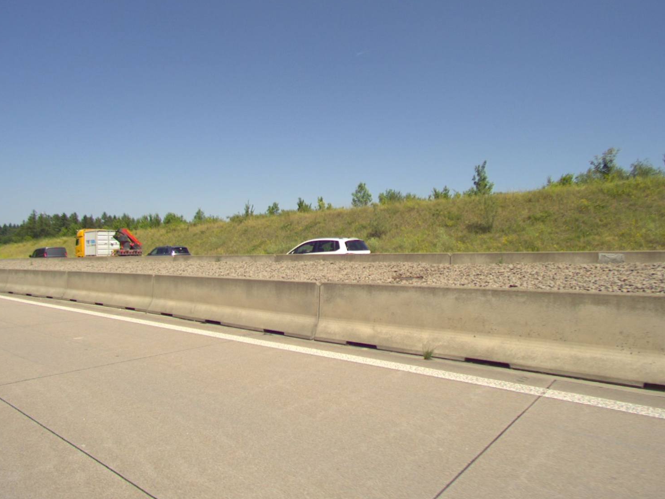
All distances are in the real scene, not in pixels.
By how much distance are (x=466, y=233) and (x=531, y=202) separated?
5.10 m

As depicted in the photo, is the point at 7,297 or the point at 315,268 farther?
the point at 7,297

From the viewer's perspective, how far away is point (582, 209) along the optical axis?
3088cm

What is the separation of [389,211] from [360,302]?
34.8 meters

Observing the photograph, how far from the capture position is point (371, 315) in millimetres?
7389

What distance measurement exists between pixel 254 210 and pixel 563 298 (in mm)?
59278

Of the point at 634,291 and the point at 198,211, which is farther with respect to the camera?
the point at 198,211

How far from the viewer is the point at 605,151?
111ft

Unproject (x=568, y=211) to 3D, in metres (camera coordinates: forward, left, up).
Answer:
(31.45, -15.88, 2.48)

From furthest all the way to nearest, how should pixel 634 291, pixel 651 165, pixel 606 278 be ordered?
pixel 651 165 > pixel 606 278 > pixel 634 291

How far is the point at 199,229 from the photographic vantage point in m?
61.5

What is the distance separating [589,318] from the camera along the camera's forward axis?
5624mm

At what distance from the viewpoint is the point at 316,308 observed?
8084mm

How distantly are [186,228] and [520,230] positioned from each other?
47.4 m

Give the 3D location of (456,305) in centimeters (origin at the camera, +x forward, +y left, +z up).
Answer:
(657, -177, -78)

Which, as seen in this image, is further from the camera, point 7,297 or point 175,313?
point 7,297

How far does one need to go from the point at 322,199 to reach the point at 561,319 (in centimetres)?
4739

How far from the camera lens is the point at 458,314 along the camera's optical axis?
655 centimetres

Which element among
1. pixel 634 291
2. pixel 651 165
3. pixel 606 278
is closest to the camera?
pixel 634 291

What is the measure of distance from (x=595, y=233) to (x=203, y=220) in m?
53.6

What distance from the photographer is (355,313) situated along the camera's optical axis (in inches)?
298

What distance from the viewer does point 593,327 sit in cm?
559

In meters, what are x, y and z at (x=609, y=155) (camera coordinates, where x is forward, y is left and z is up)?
(34.20, -20.19, 6.65)
